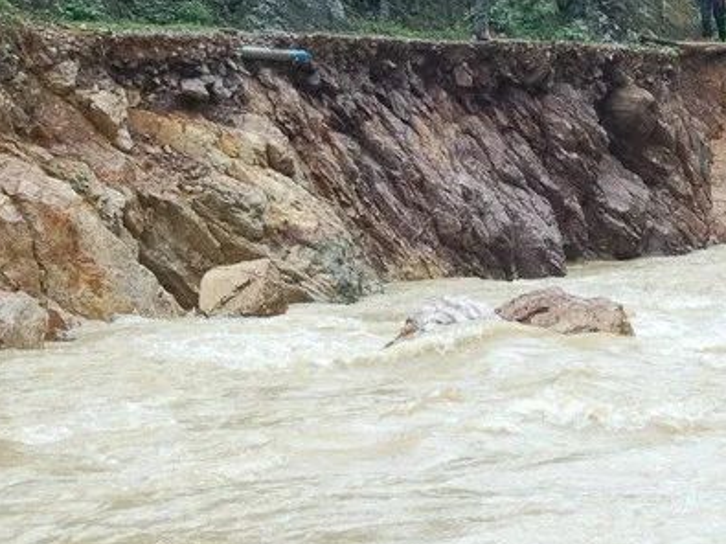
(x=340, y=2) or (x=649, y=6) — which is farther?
(x=649, y=6)

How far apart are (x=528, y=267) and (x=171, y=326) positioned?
689 cm

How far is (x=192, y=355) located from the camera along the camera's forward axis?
32.0 feet

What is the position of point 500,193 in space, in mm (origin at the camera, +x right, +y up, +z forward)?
(1583, 896, 17783)

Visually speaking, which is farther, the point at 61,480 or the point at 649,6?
the point at 649,6

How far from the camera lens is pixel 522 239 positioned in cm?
1751

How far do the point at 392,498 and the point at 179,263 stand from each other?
7.22 meters

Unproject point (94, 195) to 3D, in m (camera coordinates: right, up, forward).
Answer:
(-2.09, 0.60, 12.41)

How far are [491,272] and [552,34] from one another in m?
7.45

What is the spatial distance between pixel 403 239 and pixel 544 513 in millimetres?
10615

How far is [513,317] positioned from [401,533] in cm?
525

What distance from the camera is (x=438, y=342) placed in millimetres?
9564

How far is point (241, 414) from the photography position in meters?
7.82

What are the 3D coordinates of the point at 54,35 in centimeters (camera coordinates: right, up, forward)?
(-261, 201, 1340)

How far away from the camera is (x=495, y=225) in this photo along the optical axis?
1727cm

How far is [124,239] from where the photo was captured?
12.4m

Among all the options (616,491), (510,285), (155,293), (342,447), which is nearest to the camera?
(616,491)

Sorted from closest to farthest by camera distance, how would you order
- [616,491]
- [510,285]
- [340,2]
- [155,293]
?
[616,491] < [155,293] < [510,285] < [340,2]

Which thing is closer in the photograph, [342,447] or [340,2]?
[342,447]

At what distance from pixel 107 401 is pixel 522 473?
2.71 meters

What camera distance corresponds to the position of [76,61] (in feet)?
44.3

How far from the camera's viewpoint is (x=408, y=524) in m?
5.44

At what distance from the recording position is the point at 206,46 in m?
14.8
